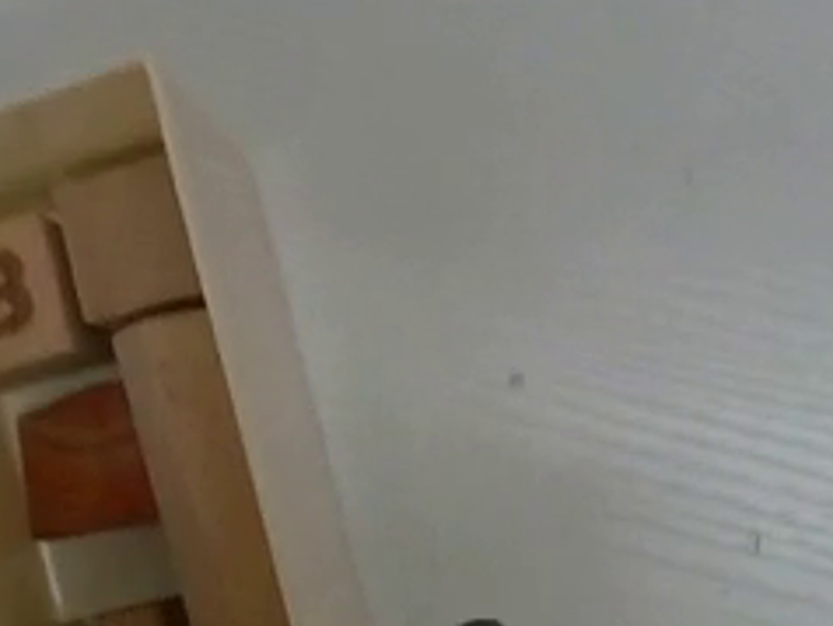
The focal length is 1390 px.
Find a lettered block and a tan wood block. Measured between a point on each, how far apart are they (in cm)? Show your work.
Lettered block: pixel (5, 323), depth ~ 29.1 cm
Tan wood block: pixel (169, 358), depth ~ 28.6 cm
Difference across the image ~ 3.6 cm
Depth difference = 29.1 - 28.6 = 0.5 cm
Distance = sqrt(difference across the image**2 + depth difference**2) = sqrt(3.6**2 + 0.5**2) = 3.6 cm
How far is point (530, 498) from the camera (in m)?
0.306
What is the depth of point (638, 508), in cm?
30.2
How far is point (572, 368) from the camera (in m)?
0.305
